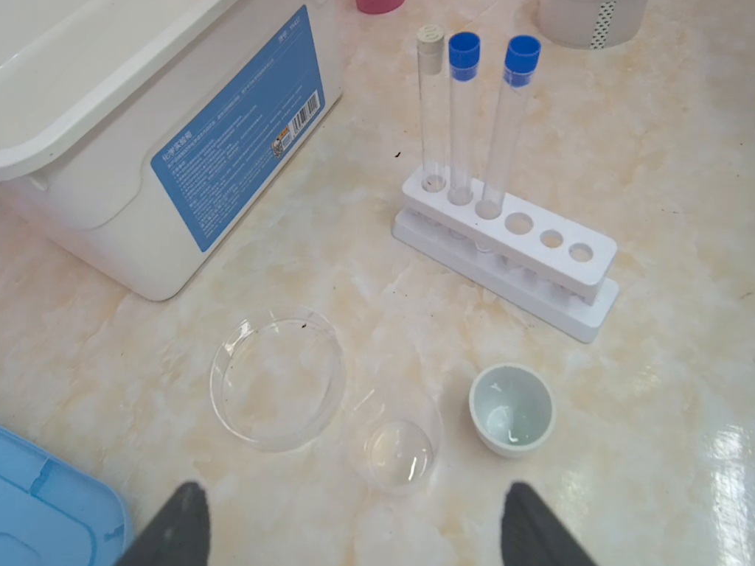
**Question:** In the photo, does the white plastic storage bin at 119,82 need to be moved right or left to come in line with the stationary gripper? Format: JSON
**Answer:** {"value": "right"}

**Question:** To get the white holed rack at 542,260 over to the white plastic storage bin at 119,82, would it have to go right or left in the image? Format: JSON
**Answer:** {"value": "left"}

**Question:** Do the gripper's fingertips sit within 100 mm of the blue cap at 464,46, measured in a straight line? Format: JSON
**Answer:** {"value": false}

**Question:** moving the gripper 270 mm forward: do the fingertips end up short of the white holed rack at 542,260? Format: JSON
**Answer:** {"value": false}

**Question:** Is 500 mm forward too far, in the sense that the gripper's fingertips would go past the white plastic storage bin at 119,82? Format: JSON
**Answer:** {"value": true}

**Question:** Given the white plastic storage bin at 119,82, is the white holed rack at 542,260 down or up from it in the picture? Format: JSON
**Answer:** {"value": "down"}

